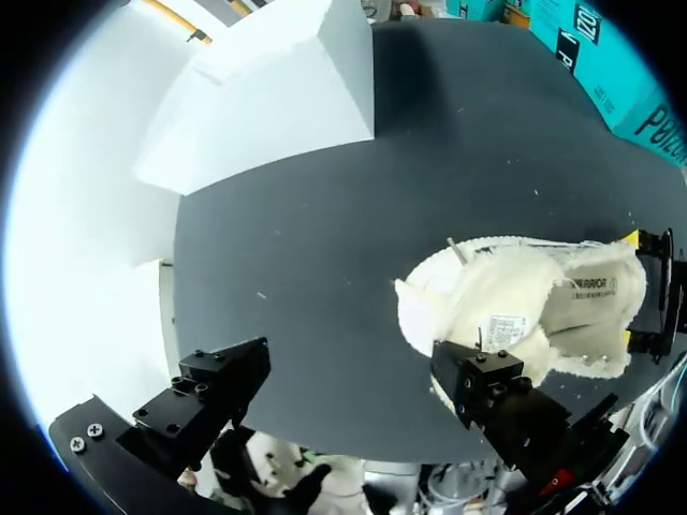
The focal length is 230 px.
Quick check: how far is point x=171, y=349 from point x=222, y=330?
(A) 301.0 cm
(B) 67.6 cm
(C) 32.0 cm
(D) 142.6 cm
B
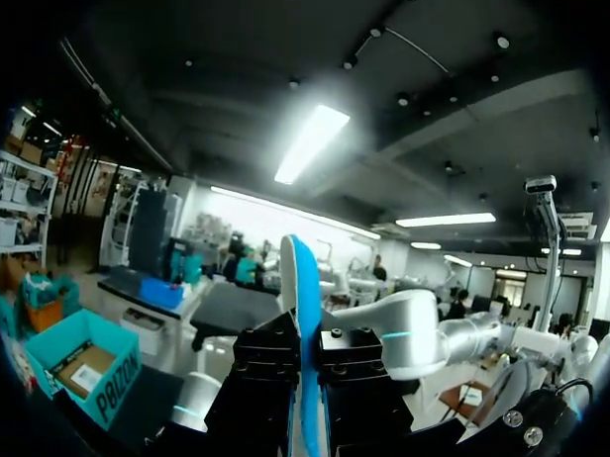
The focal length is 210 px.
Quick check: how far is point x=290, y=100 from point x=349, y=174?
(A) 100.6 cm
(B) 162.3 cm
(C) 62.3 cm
B
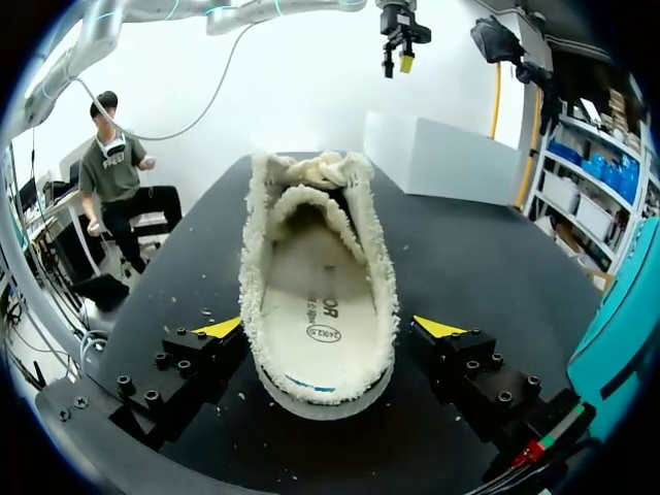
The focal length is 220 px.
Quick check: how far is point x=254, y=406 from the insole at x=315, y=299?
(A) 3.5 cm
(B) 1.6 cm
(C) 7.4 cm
C
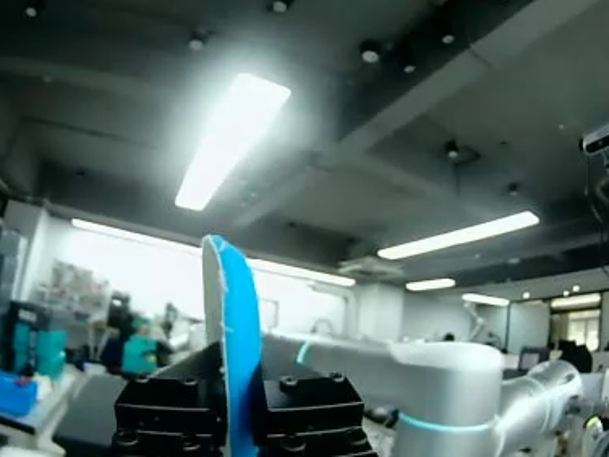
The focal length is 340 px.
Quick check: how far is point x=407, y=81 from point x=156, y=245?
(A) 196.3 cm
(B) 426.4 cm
B
